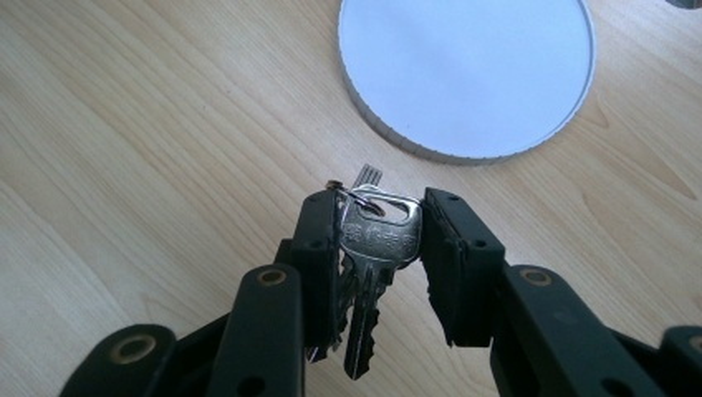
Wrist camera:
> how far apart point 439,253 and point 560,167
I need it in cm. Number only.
19
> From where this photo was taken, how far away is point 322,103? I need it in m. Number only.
0.23
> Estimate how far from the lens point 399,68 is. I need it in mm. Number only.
228
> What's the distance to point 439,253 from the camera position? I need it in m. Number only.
0.09
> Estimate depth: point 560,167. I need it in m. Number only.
0.23
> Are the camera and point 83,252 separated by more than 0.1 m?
Yes.
